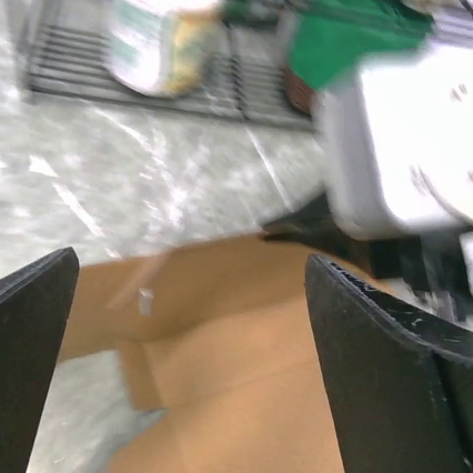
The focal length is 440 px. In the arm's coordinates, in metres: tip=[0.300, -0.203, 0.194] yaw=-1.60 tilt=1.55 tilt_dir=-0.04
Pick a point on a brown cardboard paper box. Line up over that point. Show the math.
Brown cardboard paper box: at (221, 354)
Where the gripper would land: (140, 399)
Error right in the image ≈ 0.055 m
Error up in the image ≈ 0.035 m
Image right, in the arm's axes = (cos(yaw), sin(yaw)) = (cos(-1.60), sin(-1.60)) = (-0.029, -1.000)
Image up, in the arm's axes = (-sin(yaw), cos(yaw)) = (1.000, -0.029)
Move = error right × image right + error up × image up = 0.055 × (-0.029, -1.000) + 0.035 × (1.000, -0.029) = (0.033, -0.056) m
Goal = tip + move = (0.300, -0.203) + (0.033, -0.056) = (0.333, -0.259) m
Length of the move = √(0.033² + (-0.056)²) = 0.065 m
Lined up before moving (within 0.02 m)? 0.065 ≥ 0.02, so no
